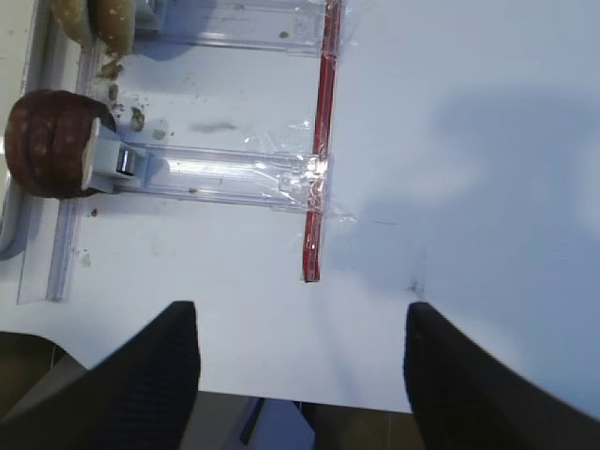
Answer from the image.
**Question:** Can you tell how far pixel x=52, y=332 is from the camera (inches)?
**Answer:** 12.0 inches

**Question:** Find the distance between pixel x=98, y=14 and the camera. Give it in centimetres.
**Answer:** 24.9 centimetres

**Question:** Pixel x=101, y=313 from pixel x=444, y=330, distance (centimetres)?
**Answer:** 26.6 centimetres

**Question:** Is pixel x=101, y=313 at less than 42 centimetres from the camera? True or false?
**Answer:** true

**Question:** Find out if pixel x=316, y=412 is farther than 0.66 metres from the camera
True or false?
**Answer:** false

